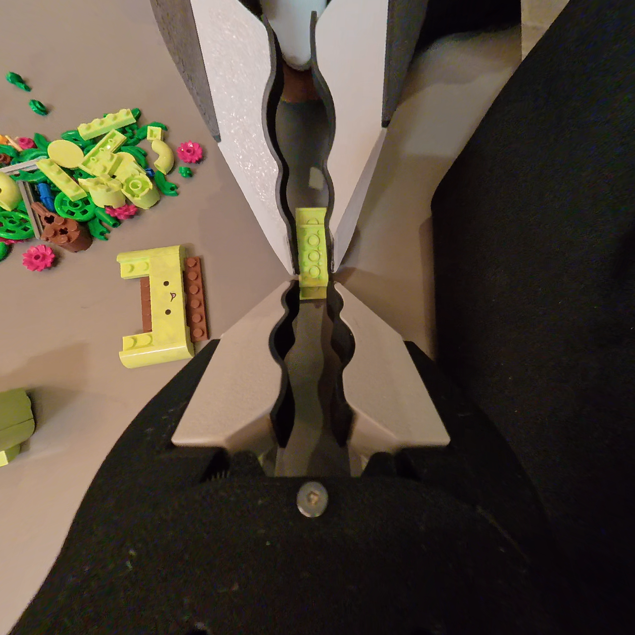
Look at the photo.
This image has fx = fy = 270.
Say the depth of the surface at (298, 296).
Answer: roughly 13.6 cm
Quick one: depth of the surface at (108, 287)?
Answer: roughly 14.7 cm
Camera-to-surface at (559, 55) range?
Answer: roughly 12.6 cm
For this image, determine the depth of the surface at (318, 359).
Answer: roughly 14.7 cm
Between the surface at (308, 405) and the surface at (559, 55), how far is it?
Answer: roughly 20.9 cm
